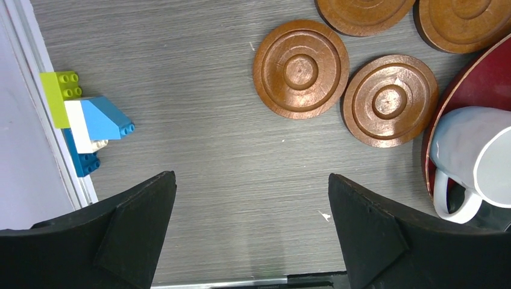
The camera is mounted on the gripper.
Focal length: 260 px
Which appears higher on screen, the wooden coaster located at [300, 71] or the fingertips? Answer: the wooden coaster located at [300, 71]
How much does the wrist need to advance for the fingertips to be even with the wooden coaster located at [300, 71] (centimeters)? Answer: 17.7
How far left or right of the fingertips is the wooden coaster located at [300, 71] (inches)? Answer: right: 2.2
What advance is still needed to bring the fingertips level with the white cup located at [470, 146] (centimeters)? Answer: 7.6
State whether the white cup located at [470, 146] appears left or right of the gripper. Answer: right
